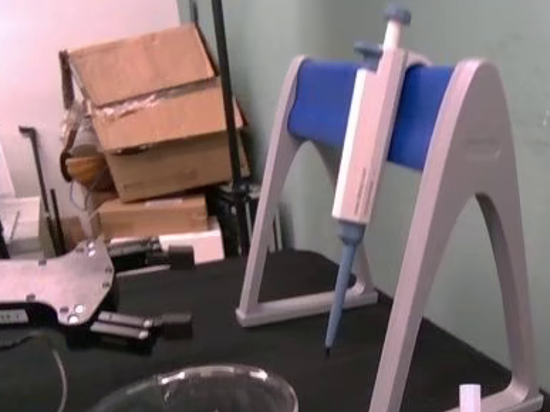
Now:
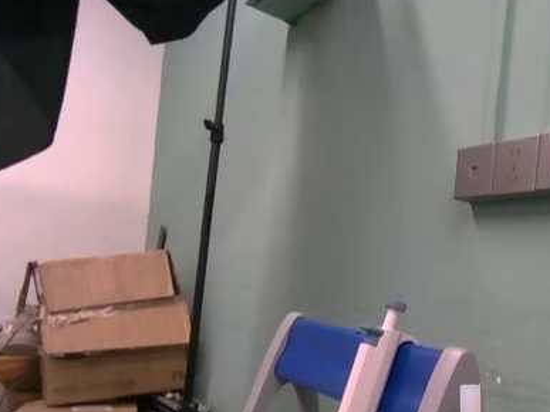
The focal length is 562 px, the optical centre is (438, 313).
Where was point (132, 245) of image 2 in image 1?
[164, 23]
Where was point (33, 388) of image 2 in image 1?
[109, 187]
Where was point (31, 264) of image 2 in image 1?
[63, 55]
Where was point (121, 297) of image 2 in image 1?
[162, 83]
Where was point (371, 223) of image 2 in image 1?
out of view
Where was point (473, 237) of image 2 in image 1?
out of view
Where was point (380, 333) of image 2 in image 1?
[379, 53]
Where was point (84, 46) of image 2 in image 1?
out of view
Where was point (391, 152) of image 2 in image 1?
out of view
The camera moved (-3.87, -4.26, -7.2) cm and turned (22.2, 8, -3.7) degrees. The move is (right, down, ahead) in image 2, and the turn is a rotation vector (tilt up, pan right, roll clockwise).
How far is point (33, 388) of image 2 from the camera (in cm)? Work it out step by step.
Same point in image 1: (109, 187)
Lens distortion: too large to triangulate
Depth ≈ 190.3 cm
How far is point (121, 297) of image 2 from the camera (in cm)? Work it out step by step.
Same point in image 1: (162, 83)
Lens distortion: small
Corrected for the turn = (162, 83) rotated by (-22.2, -8, 3.7) degrees = (94, 285)
Disparity in x = 94 - 121 = -27 px
Pixels from centre = 94 - 438 = -344 px
Depth = (focal length * move right - pixels from centre * move ahead) / disparity = (562 * (-3.87) - (-344) * (-7.2)) / (-27) = (-2174.94 - 2476.8) / (-27) = -4651.74 / (-27) = 172.3 cm
